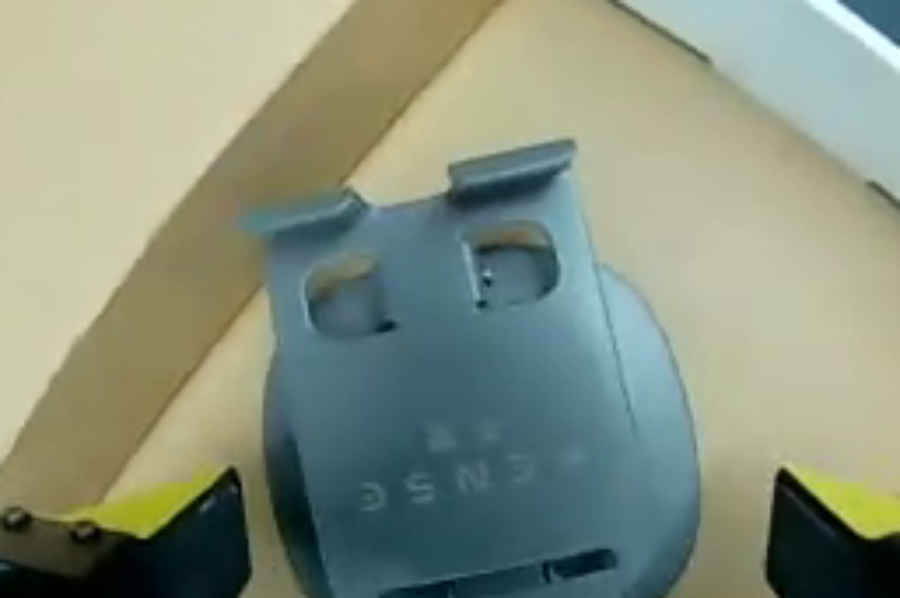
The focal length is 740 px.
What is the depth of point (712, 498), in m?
0.14
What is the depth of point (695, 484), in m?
0.14
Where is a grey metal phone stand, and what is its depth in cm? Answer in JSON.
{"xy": [478, 410], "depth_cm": 12.4}
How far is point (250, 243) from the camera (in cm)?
13.6
